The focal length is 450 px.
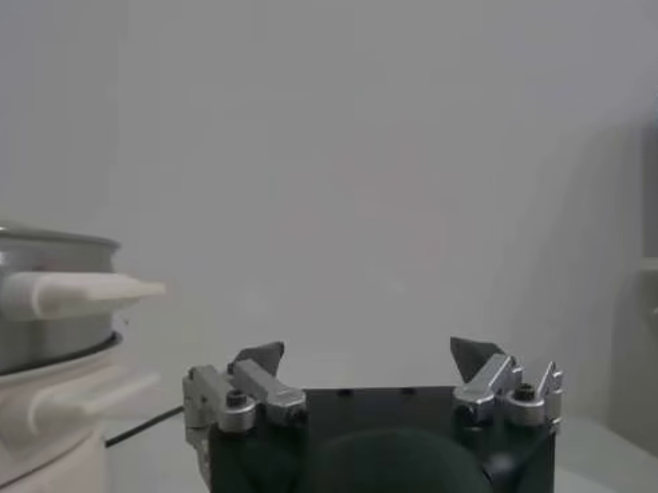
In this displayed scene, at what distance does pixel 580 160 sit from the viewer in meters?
0.67

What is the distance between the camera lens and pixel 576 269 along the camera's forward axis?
0.66 metres

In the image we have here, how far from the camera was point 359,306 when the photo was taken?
2.083 feet

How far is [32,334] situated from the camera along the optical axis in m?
0.25

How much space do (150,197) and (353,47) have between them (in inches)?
14.06

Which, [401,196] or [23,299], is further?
[401,196]

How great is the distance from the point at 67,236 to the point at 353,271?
1.339 ft

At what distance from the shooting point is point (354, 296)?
63.5cm

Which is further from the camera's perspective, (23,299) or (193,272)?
(193,272)

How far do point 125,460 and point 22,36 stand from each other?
554 millimetres

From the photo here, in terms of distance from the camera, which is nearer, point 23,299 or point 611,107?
point 23,299

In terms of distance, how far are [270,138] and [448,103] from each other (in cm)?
27.0

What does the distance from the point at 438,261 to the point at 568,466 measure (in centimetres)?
30.2

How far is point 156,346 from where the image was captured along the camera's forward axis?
24.25 inches

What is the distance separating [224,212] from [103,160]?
17.3 cm

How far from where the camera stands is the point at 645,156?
2.224 feet

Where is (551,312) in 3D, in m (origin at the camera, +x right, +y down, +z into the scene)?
(0.339, 0.101, 0.653)

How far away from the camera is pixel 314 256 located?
24.93 inches

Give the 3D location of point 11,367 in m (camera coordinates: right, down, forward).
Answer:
(-0.166, 0.064, 0.242)

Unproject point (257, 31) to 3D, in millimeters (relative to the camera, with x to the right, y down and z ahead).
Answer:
(-100, -304, 638)

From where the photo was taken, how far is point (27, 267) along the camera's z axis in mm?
254
